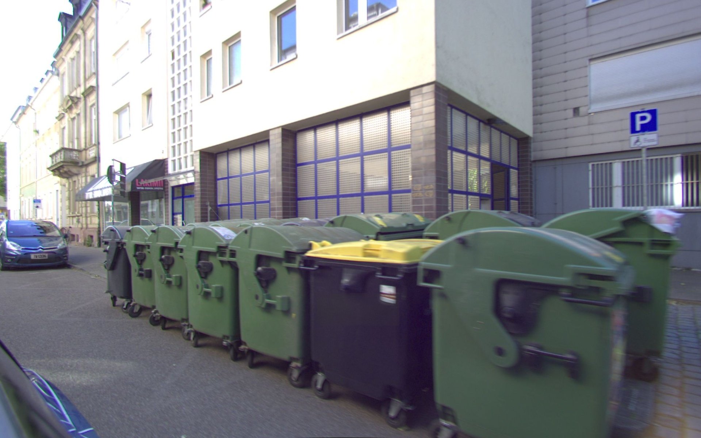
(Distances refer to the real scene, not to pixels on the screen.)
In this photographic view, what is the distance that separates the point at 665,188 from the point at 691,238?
825 centimetres

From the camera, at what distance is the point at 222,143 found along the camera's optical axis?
11067 mm

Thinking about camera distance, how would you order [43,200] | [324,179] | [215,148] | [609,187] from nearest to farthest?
[324,179], [609,187], [215,148], [43,200]

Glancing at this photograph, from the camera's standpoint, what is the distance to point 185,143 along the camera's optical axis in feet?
43.3

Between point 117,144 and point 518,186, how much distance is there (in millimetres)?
17531

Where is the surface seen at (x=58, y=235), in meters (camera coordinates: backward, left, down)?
(-13.29, 10.45, 0.63)

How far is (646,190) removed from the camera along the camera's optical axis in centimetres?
925

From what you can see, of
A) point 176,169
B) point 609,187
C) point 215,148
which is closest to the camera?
point 609,187

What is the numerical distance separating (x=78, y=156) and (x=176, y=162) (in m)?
12.5

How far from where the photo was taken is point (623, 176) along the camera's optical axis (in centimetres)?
953

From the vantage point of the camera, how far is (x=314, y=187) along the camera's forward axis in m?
9.12

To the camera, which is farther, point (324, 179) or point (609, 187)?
point (609, 187)

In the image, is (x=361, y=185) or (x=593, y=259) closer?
(x=593, y=259)

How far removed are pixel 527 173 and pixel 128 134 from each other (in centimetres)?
1690

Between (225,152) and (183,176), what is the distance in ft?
7.13

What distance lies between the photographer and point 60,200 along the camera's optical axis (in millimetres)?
26082

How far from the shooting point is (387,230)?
404 cm

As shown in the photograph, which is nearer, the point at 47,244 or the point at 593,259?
the point at 593,259

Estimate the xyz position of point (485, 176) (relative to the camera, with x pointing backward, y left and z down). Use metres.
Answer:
(-8.74, -3.36, -0.96)

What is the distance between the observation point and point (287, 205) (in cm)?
938

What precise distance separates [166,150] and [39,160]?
27.3m

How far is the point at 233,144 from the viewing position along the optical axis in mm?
11272

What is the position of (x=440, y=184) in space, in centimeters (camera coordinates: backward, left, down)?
(-648, -169, -58)
